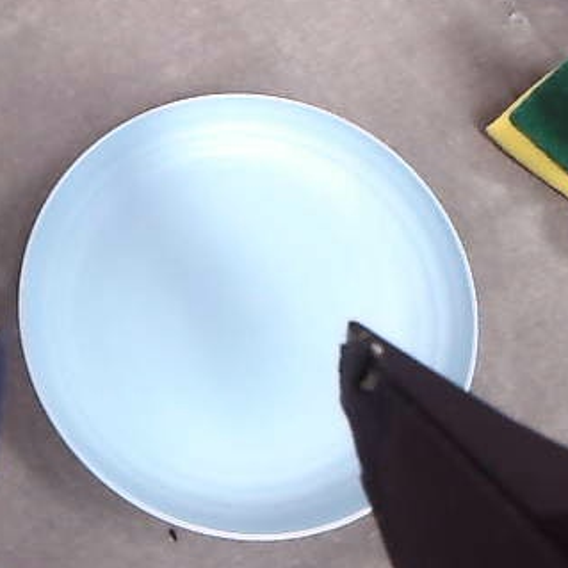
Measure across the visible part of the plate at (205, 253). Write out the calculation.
Real size ≈ 20.4 cm
Edge pixels: (103, 480), (378, 141)
Apparent size = sqrt((378 - 103)^2 + (480 - 141)^2) = 437 px
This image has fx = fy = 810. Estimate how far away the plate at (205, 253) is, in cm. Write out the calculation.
Depth = focal length * real size / apparent size = 810 * 20.4 / 437 = 37.8 cm
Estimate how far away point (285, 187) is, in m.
0.40
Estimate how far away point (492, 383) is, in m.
0.37
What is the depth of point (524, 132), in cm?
40.0
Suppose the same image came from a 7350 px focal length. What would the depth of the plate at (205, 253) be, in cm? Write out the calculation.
Depth = focal length * real size / apparent size = 7350 * 20.4 / 437 = 343.1 cm
